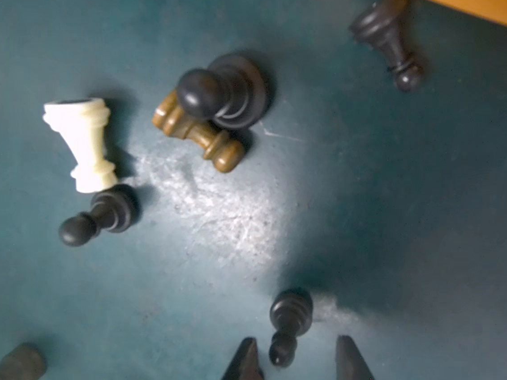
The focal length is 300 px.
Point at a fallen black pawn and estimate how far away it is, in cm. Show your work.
Pixel: (289, 322)
Opposite edges: (274, 327), (309, 328)
Apparent size = √((309 - 274)² + (328 - 327)²) = 35 px
Real size ≈ 1.3 cm
Distance from the camera = focal length · real size / apparent size = 300 · 1.3 / 35 = 11.1 cm
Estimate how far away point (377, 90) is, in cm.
9.5
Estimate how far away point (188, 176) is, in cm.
11.2
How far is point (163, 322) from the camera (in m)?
0.129
